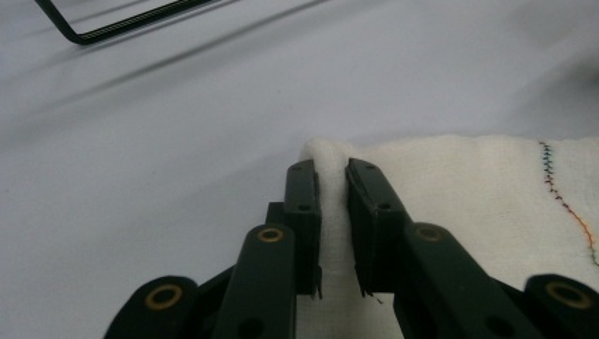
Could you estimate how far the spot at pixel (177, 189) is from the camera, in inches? 4.4 inches
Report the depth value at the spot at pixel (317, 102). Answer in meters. 0.135 meters
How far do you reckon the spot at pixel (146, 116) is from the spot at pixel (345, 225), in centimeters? 9.0 centimeters
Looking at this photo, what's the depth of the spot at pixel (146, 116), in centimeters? 12.2 centimeters
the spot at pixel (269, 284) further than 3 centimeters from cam yes
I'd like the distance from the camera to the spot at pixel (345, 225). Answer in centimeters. 8.9 centimeters
